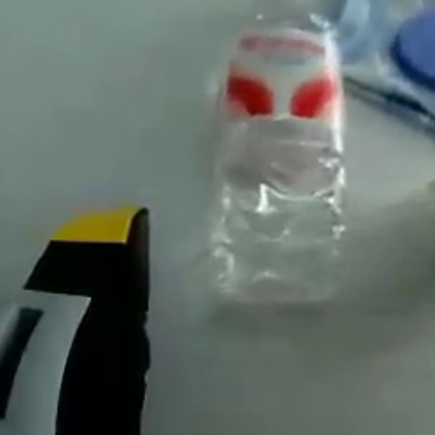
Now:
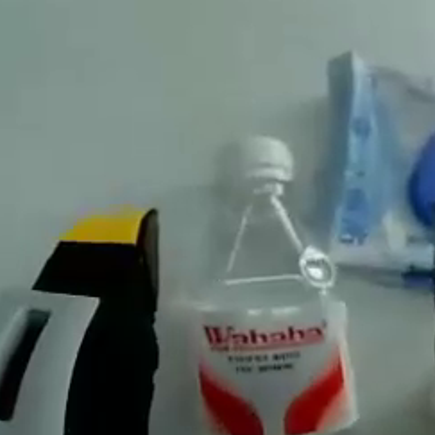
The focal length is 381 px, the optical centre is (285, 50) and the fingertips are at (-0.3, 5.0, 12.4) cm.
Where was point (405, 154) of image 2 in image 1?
[391, 23]
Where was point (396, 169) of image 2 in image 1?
[384, 30]
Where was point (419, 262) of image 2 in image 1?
[400, 90]
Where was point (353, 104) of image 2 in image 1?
out of view
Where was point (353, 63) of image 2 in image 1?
out of view
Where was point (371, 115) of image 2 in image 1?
out of view
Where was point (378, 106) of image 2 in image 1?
out of view
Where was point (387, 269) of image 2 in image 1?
[373, 87]
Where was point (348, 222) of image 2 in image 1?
[341, 45]
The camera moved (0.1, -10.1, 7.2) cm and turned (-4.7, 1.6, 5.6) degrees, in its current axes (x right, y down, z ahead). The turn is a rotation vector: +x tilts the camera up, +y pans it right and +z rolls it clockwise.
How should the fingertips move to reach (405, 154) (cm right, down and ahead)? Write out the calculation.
In image 1: (391, 23)
Lens distortion: significant, but it mostly cancels in the depth
Without the rotation = (391, 23) rotated by (4.7, -1.6, -5.6) degrees = (376, -18)
Parallax in y = -18 - 154 = -172 px
Pixels from centre = -18 - 50 = -68 px
Depth = (focal length * move down - pixels from centre * move ahead) / parallax = (381 * (-10.1) - (-68) * 7.2) / (-172) = (-3848.1 - (-489.6)) / (-172) = -3358.5 / (-172) = 19.5 cm
Right of the camera: about 6.5 cm
Down from the camera: about 5.7 cm
Offset = (right, down, depth) - fingertips = (6.5, 5.7, 19.5) - (-0.3, 5.0, 12.4) = (6.8, 0.7, 7.1) cm
Between the fingers? no
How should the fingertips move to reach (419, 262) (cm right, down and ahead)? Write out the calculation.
In image 1: (400, 90)
Lens distortion: too large to triangulate
Estimated depth: about 15.2 cm
Right of the camera: about 6.3 cm
Down from the camera: about 10.0 cm
Offset = (right, down, depth) - fingertips = (6.3, 10.0, 15.2) - (-0.3, 5.0, 12.4) = (6.6, 5.0, 2.8) cm
Between the fingers? no
